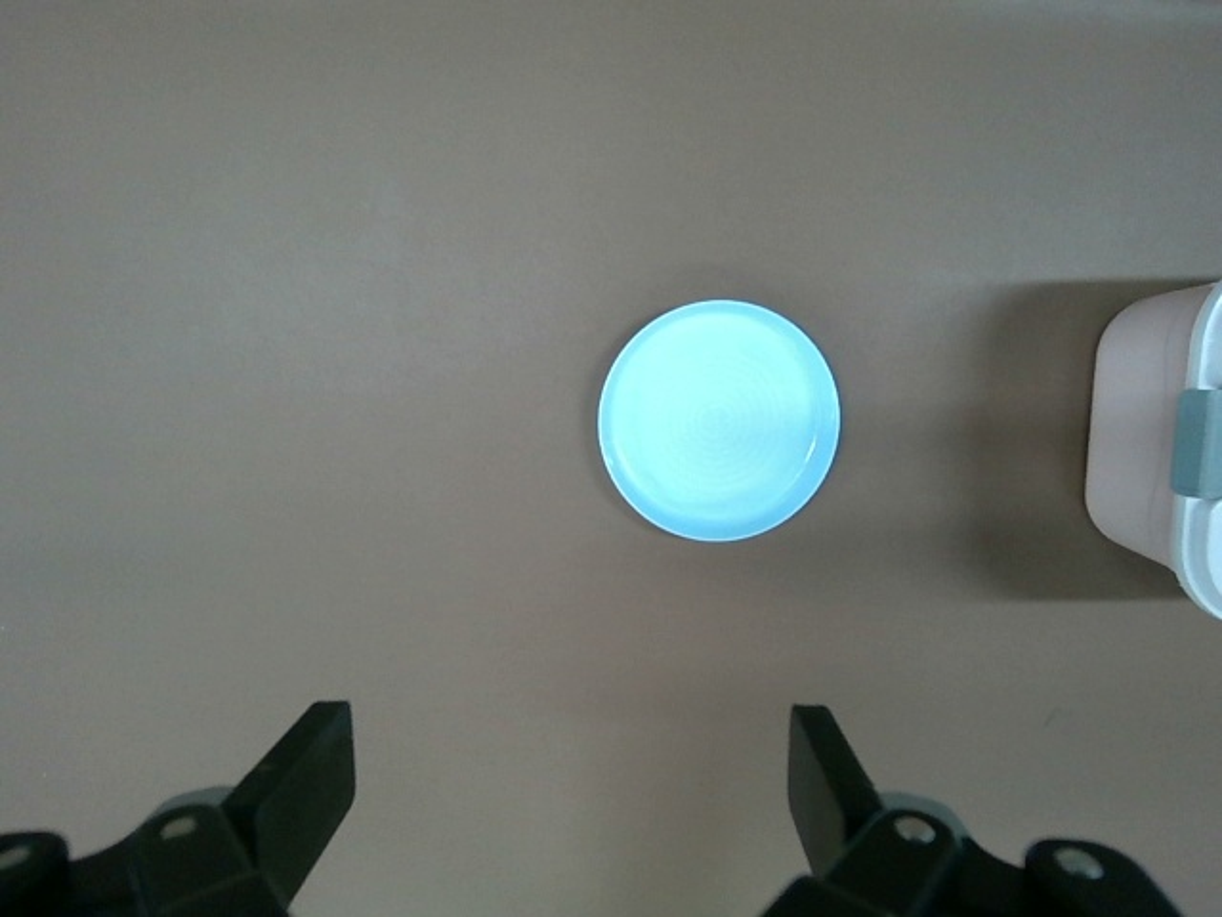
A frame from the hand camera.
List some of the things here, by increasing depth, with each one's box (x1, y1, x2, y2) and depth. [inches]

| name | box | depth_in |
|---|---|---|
| white plastic container | [1086, 283, 1222, 617] | 19.1 |
| light blue round lid | [598, 300, 840, 541] | 22.9 |

